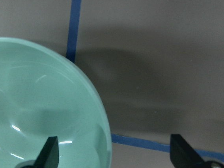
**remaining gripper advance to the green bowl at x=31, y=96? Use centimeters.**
2.9 cm in the pointing direction.

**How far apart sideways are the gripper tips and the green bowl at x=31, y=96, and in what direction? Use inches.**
3.2 in left to line up with the green bowl at x=31, y=96.

